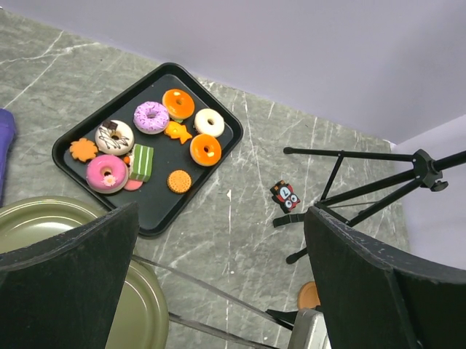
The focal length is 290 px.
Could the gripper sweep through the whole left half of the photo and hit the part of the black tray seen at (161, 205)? Yes
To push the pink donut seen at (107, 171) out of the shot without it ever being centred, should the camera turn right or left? Right
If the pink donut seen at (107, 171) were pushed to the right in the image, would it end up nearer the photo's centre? Yes
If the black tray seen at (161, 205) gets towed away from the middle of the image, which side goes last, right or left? Right
